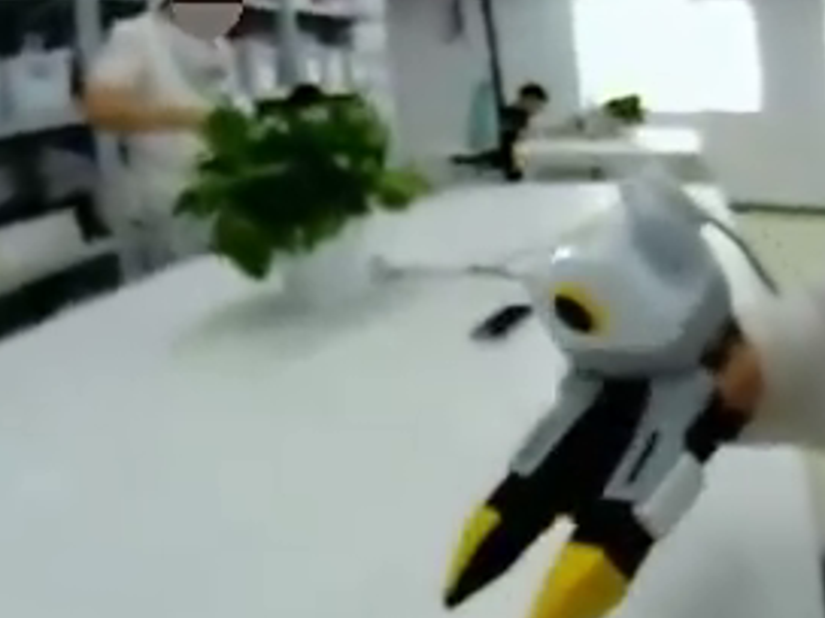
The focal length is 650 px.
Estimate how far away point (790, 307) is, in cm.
26.3
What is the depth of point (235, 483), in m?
0.510
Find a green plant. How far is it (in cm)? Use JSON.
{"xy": [295, 165], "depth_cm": 80.4}
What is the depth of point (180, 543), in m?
0.441
